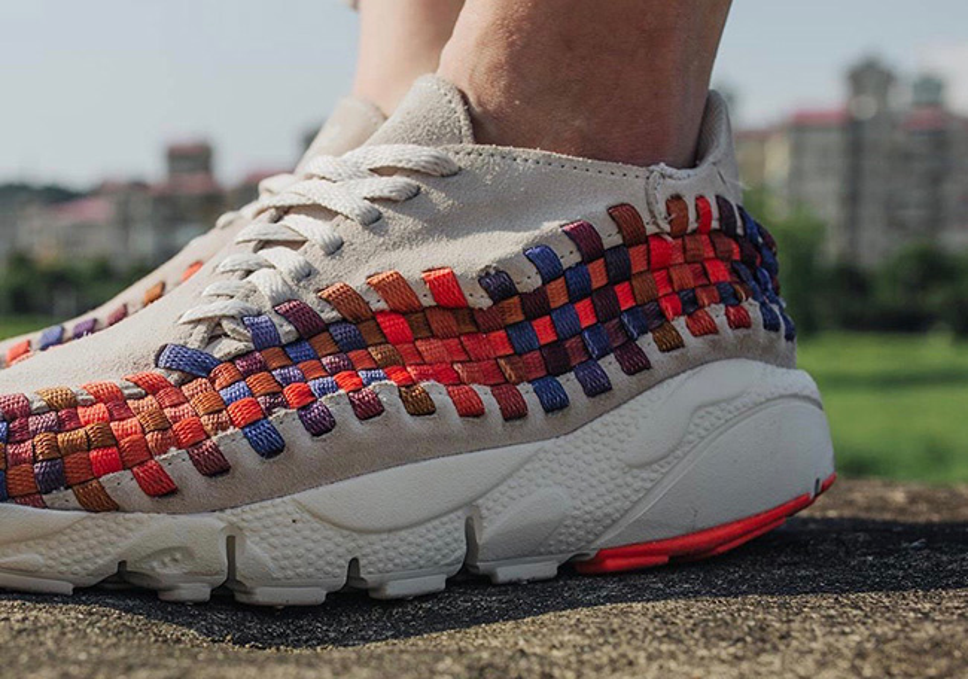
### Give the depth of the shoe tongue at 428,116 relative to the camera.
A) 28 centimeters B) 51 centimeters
B

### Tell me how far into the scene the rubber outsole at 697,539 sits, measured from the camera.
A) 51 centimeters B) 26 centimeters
A

